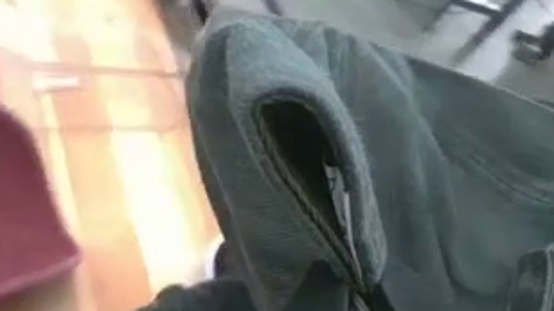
Q: Which of the two, pixel column 391, row 275 or pixel column 391, row 168, is further from the camera?
A: Pixel column 391, row 168.
Q: Could you estimate how far pixel column 186, row 295 is from the camera? Roughly is fine.
A: 32 cm.
Q: What margin of depth does pixel column 74, row 69 have over pixel column 369, row 67? Roughly is fine.
A: 39 cm.
Q: How far is pixel column 319, row 114 from me, looking through this camera? Roughly is fine.
A: 11 cm.
Q: How far off is pixel column 15, row 15 from whoever took this picture? Roughly is fine.
A: 58 cm.
Q: How far does pixel column 74, row 69 sit from pixel column 391, row 275? Roughly is fine.
A: 54 cm.
Q: Find the distance between pixel column 15, row 15 and pixel column 186, row 295. Roughly is fine.
A: 39 cm.
